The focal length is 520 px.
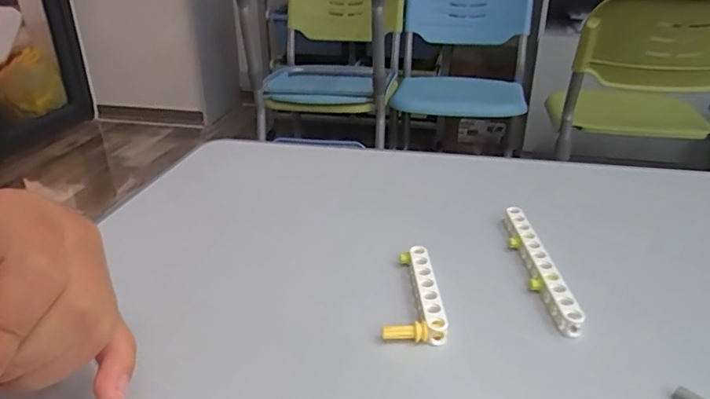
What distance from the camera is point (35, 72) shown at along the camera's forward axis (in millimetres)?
2115

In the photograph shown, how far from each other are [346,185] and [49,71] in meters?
2.162

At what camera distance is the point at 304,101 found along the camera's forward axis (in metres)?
1.604

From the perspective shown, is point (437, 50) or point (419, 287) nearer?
point (419, 287)

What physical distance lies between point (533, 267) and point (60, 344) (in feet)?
0.727

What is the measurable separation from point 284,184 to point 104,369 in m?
0.271

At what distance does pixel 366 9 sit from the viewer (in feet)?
5.472

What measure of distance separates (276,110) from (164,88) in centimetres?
84.8

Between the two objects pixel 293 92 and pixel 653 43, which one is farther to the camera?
pixel 293 92

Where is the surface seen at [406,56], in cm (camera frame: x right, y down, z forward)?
(17.4, -48.6, 176.5)

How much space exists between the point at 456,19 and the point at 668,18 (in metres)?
0.743

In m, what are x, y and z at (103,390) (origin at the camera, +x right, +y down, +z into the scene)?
(-0.087, 0.066, 0.181)

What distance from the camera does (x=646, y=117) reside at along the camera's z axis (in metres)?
1.174

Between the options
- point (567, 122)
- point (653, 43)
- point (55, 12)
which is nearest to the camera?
point (653, 43)

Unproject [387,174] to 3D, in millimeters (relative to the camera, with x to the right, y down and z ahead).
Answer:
(27, -21, 437)

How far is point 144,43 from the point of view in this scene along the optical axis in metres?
2.211

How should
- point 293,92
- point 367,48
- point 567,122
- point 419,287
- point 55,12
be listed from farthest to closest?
point 55,12, point 367,48, point 293,92, point 567,122, point 419,287

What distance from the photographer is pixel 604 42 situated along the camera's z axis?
108.4 cm

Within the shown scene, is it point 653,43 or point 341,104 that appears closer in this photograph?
point 653,43

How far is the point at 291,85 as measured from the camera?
1.662 metres

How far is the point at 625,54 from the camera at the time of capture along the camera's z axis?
3.503 ft

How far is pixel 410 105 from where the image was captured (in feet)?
4.688

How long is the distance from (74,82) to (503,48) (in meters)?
1.782
